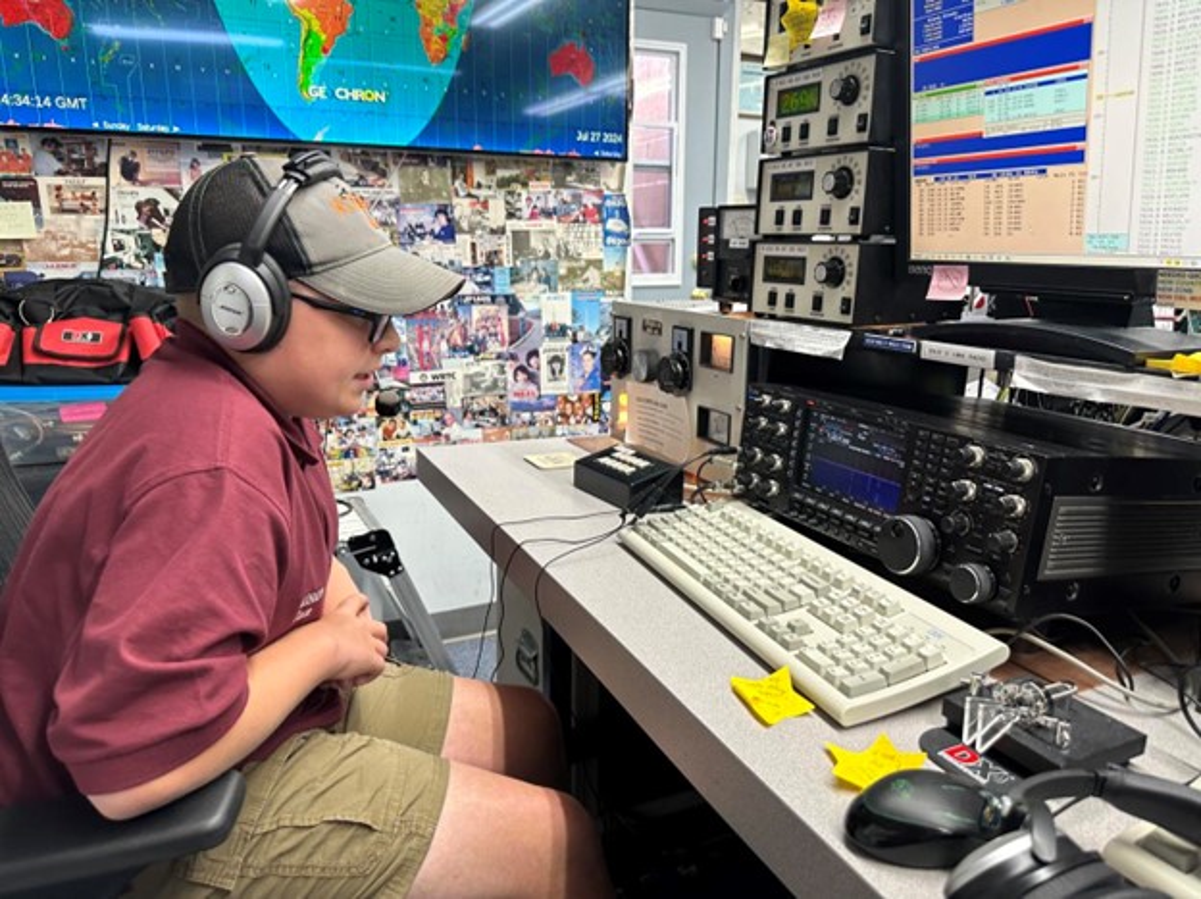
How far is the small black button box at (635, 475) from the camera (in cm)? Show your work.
Endpoints: (576, 461), (682, 501)
Actual size ≈ 18.3 cm
Size in the image = sqrt((682 - 576)^2 + (501 - 461)^2) = 113 px
Focal length ≈ 870 px
Distance from the camera = focal length * actual size / size in the image = 870 * 18.3 / 113 = 140.9 cm
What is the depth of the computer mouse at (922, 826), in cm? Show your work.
Endpoints: (853, 799), (1012, 830)
Actual size ≈ 11.1 cm
Size in the image = sqrt((1012 - 853)^2 + (830 - 799)^2) = 162 px
Distance from the camera = focal length * actual size / size in the image = 870 * 11.1 / 162 = 59.6 cm
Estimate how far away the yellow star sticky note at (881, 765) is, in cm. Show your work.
Endpoints: (831, 770), (925, 754)
Actual size ≈ 7.7 cm
Size in the image = sqrt((925 - 831)^2 + (770 - 754)^2) = 95 px
Distance from the camera = focal length * actual size / size in the image = 870 * 7.7 / 95 = 70.5 cm
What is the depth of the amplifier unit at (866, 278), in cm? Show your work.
Endpoints: (749, 306), (959, 306)
Actual size ≈ 31.6 cm
Size in the image = 959 - 749 = 210 px
Distance from the camera = focal length * actual size / size in the image = 870 * 31.6 / 210 = 130.9 cm
